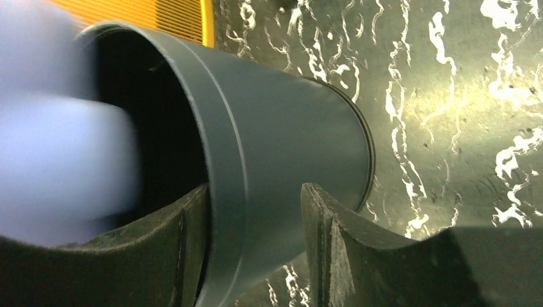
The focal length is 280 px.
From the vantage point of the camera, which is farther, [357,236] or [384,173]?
[384,173]

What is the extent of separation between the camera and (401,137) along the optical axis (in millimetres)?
322

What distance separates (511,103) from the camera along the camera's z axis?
0.265m

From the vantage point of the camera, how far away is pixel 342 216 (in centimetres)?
9.5

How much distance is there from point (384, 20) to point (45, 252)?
14.61 inches

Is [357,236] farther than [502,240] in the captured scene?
Yes

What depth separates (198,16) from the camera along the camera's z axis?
1.497 feet

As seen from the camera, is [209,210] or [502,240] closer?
[502,240]

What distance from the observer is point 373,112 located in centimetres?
33.7

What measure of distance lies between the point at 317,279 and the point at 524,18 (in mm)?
316

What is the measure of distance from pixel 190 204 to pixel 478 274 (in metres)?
0.093

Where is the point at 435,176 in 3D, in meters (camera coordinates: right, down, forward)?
(0.181, 0.023, 0.305)

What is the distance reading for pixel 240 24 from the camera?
443 mm

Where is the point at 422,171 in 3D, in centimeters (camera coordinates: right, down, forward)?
(17.0, 1.7, 31.2)

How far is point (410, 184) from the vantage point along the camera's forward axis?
0.320 meters

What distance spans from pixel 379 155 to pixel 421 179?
0.053 metres

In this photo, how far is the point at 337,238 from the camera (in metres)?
0.078

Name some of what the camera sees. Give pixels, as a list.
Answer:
- navy wall (288, 128)
- light blue bin (57, 147)
